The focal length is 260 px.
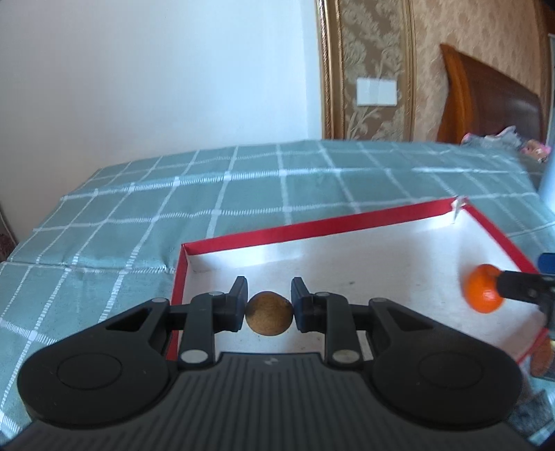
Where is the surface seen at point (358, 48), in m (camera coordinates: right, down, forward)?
(0.267, -0.530, 0.638)

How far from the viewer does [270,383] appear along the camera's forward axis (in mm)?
51

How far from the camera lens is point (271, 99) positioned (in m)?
0.74

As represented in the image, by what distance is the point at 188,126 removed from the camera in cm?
70.9

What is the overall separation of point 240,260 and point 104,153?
27.24 inches

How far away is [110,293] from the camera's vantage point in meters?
0.21

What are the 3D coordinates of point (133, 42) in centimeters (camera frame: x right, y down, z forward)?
(-39.3, -50.4, 52.9)

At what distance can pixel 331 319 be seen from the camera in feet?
0.27

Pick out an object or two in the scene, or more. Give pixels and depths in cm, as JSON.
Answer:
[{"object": "round brown fruit", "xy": [269, 314], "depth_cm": 12.4}]

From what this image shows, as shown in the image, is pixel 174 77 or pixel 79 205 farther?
pixel 174 77

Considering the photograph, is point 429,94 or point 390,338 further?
point 429,94

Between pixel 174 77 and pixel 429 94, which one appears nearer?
pixel 174 77

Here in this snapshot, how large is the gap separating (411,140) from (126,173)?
0.96 meters

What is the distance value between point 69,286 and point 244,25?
0.76m

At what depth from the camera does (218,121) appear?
2.391 feet

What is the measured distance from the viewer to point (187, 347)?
2.51 inches

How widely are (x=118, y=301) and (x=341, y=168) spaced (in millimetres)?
379

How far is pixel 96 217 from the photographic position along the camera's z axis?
34.4cm
